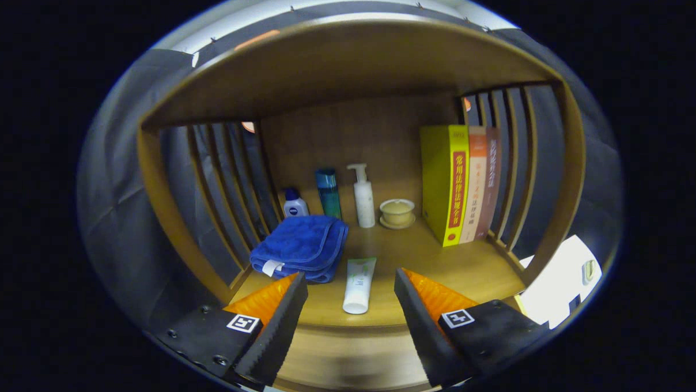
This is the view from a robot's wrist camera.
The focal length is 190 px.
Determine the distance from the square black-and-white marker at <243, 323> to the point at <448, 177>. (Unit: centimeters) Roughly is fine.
34 cm
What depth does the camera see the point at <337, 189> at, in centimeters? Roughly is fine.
47 cm
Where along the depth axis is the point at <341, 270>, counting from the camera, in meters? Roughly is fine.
0.33 m
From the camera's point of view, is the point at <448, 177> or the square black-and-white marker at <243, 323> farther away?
The point at <448, 177>
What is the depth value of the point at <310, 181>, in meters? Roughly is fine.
0.49 m
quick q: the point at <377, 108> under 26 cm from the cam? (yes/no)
No
